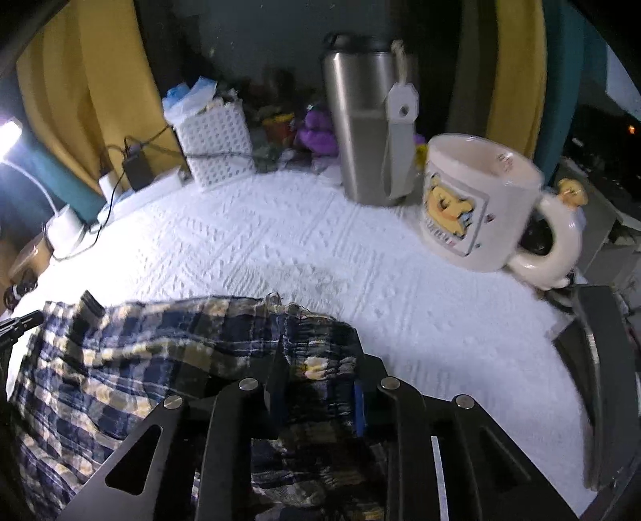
Let me know the depth of the surface at (234, 409). (Unit: centimetres) No need to be exact. Digits only.
6
Of the surface at (476, 277) and the surface at (352, 484), is the latter farther from the camera?
no
Give the 3D distance separating the surface at (281, 306) and the surface at (476, 277). (Unit: centimetres) No need to be exact. Digits only.
15
Is it the surface at (285, 191) or the surface at (369, 227) that's farther from the camera?
surface at (285, 191)
Of the two, the surface at (240, 222) and the surface at (281, 306), which one is farther back?
surface at (240, 222)
